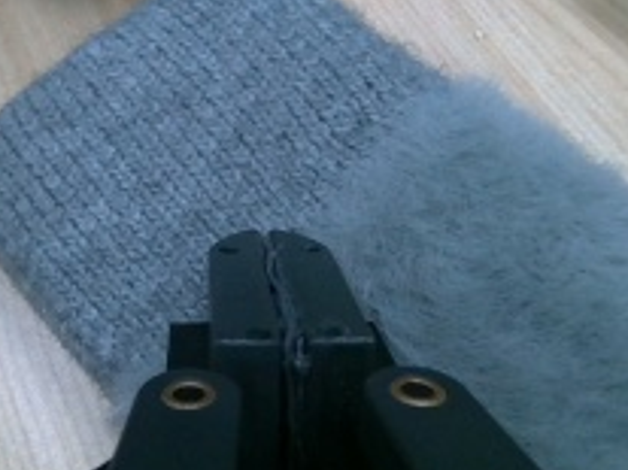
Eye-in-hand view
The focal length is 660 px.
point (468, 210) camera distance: 12 cm
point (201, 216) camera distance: 12 cm
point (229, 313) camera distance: 8 cm
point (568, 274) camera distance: 12 cm
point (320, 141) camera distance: 13 cm
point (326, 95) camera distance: 14 cm
